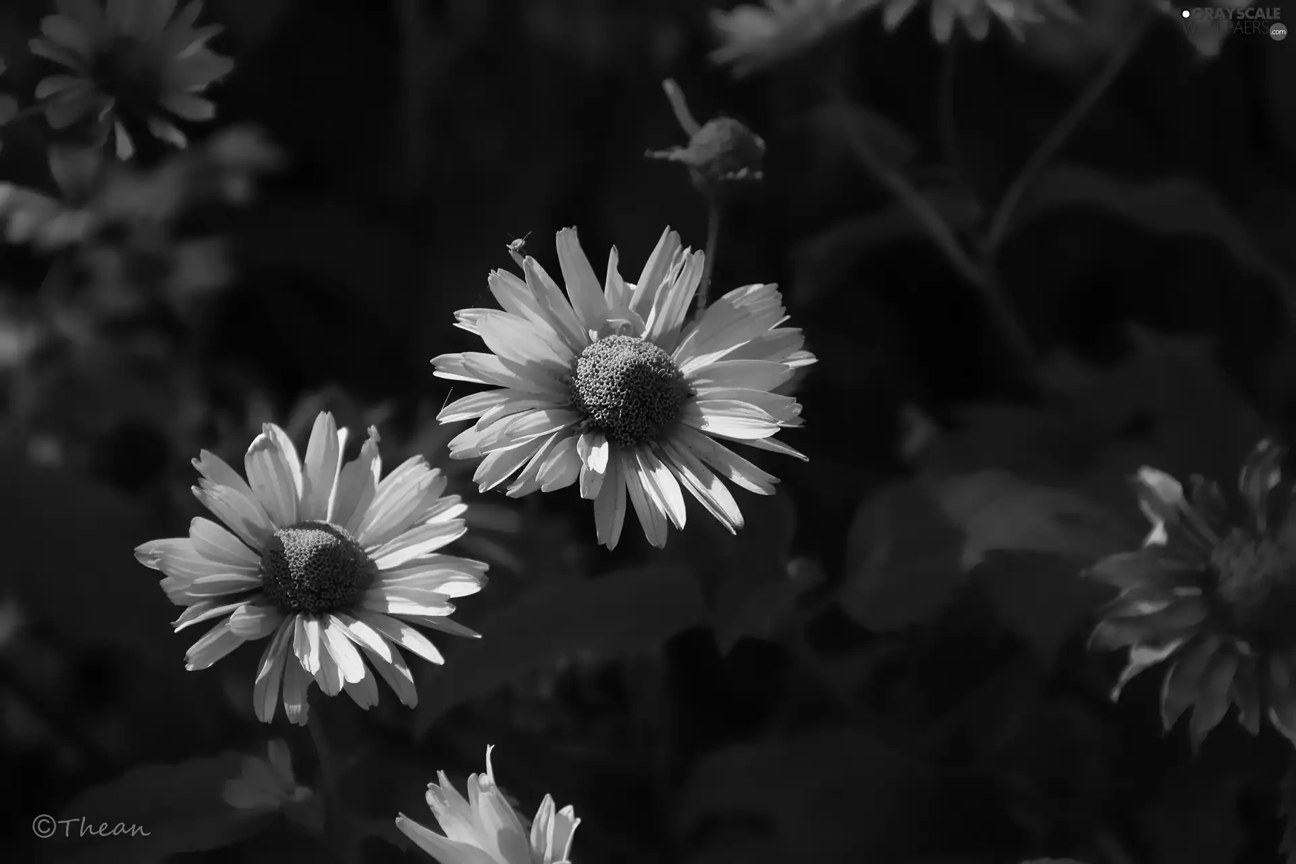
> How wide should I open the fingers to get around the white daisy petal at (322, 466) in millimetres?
6 mm
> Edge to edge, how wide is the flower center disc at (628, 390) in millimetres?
20 mm
